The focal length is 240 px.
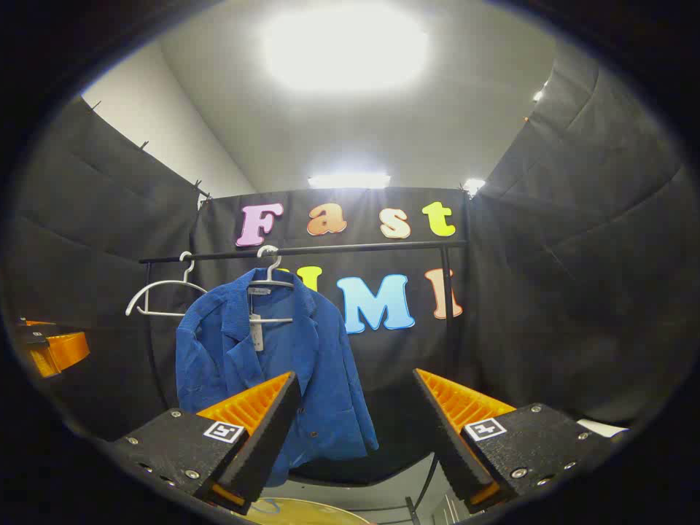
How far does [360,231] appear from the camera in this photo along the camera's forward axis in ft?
4.157

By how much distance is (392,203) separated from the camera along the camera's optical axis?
1.372 meters

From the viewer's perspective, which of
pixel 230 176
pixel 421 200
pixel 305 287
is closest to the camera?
pixel 305 287

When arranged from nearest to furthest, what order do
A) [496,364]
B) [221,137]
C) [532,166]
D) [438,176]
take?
1. [532,166]
2. [496,364]
3. [221,137]
4. [438,176]

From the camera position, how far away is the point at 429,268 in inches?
45.58

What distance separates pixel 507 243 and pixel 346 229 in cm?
83.0

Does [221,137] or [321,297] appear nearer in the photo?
[321,297]

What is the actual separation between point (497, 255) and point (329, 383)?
0.962 m

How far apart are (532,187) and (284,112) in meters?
2.068

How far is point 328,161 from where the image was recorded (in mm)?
2480

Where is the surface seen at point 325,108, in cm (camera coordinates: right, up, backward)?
(-22.9, 157.8, -166.8)

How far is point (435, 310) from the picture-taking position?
3.472 feet

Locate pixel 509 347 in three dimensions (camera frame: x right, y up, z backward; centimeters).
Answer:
(65.3, -39.2, -73.8)

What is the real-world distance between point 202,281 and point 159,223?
0.440 m

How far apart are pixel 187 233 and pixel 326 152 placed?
1.810m

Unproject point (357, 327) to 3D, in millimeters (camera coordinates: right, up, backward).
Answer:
(34, -330, -1017)

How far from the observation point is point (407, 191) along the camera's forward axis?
4.676ft

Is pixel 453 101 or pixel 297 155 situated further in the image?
pixel 297 155

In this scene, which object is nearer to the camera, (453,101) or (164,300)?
(164,300)

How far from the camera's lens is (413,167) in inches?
100.68

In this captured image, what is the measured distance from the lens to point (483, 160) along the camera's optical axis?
2.261 m

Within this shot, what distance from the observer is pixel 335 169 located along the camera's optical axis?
2.632 m

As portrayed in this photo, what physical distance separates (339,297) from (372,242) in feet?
1.255
